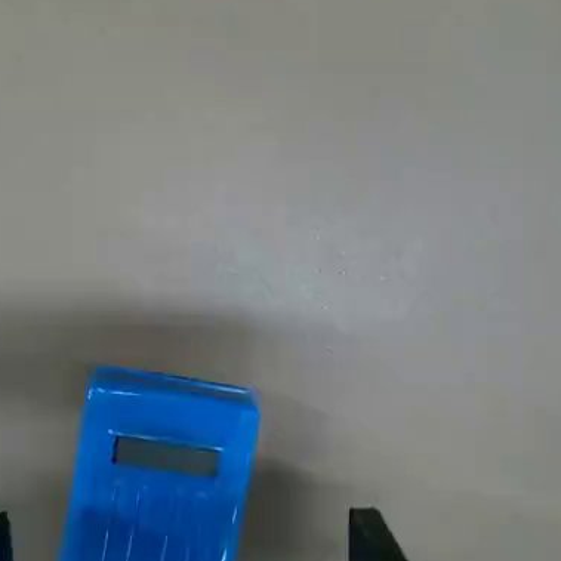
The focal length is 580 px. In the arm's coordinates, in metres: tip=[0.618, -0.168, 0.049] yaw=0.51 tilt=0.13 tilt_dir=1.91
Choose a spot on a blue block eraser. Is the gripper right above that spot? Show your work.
Blue block eraser: at (156, 512)
Spot straight below the gripper: (186, 500)
Gap right in the picture ~ -0.009 m
Gap up in the picture ~ -0.003 m
Picture right, in the arm's axes = (cos(yaw), sin(yaw)) = (cos(0.51), sin(0.51)) = (0.873, 0.488)
Picture up, in the arm's axes = (-sin(yaw), cos(yaw)) = (-0.488, 0.873)
Move = gap right * picture right + gap up * picture up = -0.009 * (0.873, 0.488) + (-0.003) * (-0.488, 0.873) = (-0.006, -0.007) m
New position = tip + move = (0.618, -0.168) + (-0.006, -0.007) = (0.612, -0.175) m
Distance to move = sqrt((-0.006)**2 + (-0.007)**2) = 0.009 m
Lined up (within 0.02 m)? 0.009 < 0.02, so yes
